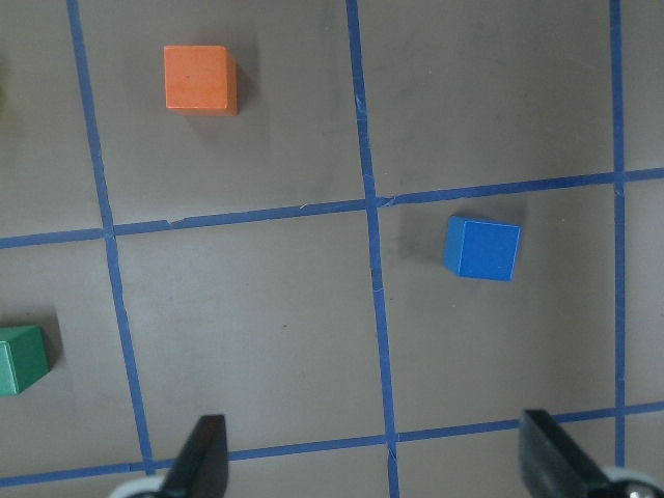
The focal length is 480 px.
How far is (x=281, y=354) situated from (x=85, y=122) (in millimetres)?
279

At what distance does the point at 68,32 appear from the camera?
417mm

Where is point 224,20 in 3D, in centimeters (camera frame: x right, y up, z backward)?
(-10.0, 19.8, -42.0)

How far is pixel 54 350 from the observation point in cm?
46.0

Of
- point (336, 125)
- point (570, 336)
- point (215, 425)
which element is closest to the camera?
point (215, 425)

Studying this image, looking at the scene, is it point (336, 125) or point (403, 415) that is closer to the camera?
point (336, 125)

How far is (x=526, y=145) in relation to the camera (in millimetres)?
447

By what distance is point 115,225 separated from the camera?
0.44 m

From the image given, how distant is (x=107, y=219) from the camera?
0.44 m

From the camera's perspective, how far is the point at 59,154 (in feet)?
1.42

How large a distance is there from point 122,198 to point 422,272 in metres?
0.29

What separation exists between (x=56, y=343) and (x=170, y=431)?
0.455ft

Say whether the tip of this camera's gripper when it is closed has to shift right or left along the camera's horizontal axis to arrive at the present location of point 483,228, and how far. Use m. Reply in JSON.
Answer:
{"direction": "right", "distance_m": 0.113}

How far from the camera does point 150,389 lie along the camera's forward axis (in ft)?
1.54

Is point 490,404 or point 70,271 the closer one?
point 70,271

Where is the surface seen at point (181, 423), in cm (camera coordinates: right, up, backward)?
(-15.6, -17.8, -47.7)

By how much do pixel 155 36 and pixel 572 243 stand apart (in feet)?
1.41

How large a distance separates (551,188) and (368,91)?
19.5 cm

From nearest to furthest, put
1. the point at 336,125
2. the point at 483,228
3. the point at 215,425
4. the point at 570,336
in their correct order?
the point at 215,425
the point at 483,228
the point at 336,125
the point at 570,336

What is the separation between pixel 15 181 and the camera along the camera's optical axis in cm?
43.5

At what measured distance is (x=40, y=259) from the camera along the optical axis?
446 millimetres

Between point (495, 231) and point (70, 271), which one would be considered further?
point (70, 271)

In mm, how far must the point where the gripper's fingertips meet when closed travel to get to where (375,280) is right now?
304

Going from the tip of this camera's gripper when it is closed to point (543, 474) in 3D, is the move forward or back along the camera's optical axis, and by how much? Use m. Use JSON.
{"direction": "back", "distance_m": 0.031}

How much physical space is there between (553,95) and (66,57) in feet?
1.44

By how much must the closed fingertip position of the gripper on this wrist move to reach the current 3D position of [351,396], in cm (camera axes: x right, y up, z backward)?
(0.2, -9.1, -32.0)

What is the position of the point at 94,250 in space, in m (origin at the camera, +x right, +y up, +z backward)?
(-0.227, -0.005, -0.447)
